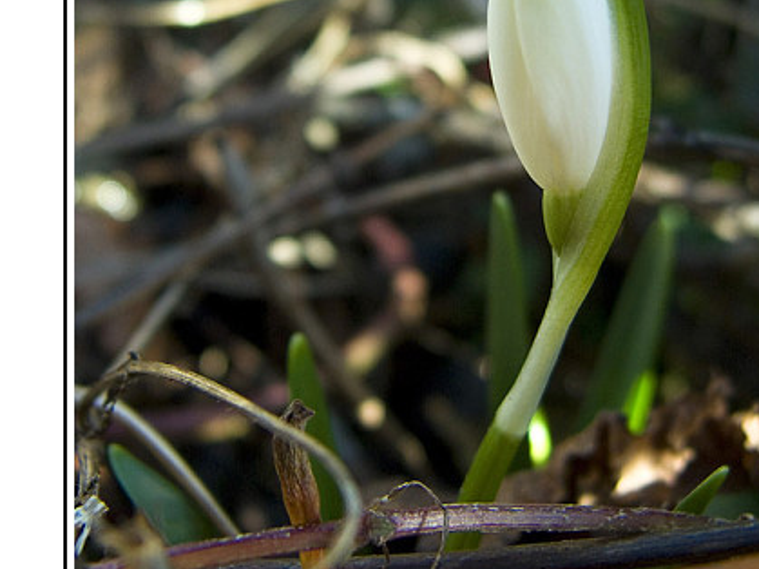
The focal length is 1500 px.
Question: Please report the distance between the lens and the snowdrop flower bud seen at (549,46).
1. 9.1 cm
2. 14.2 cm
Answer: 1

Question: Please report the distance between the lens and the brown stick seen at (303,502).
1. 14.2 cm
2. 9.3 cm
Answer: 2

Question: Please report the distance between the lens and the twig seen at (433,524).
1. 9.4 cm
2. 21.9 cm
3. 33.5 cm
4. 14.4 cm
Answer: 1

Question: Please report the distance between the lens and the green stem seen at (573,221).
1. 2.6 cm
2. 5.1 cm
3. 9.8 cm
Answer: 3

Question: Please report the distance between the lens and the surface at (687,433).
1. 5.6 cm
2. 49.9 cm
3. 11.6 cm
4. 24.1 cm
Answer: 3

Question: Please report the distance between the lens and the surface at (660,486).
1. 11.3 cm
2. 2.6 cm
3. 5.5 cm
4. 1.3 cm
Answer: 1

